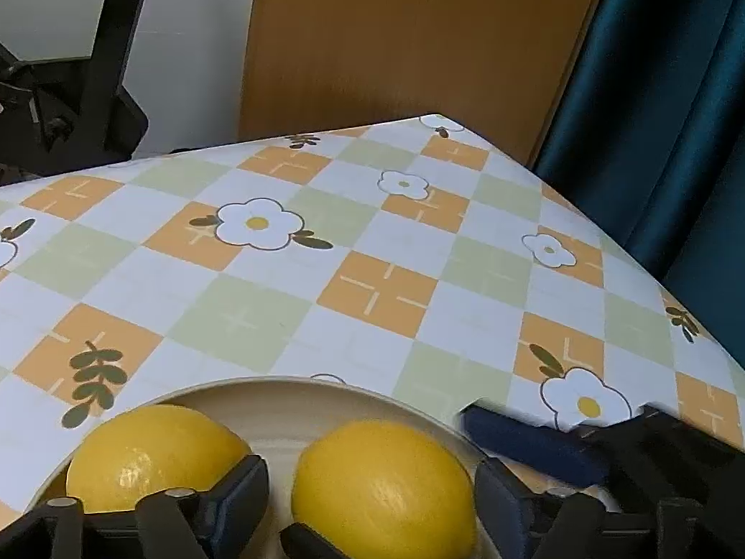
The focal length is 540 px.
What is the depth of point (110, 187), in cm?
32.5
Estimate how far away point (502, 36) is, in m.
0.447
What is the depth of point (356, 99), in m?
0.500
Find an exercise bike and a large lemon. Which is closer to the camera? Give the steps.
Exercise bike: at (38, 112), depth ≈ 69.7 cm
Large lemon: at (381, 488), depth ≈ 15.0 cm
Depths: 15.0 < 69.7
Closer: large lemon
